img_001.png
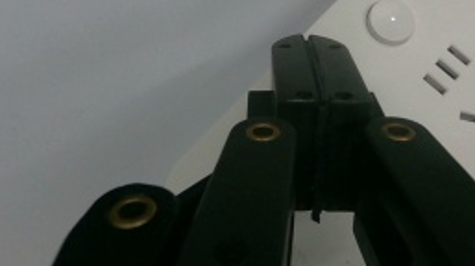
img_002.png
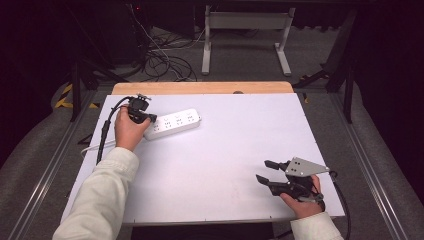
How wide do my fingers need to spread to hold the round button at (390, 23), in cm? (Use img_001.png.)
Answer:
1.5 cm
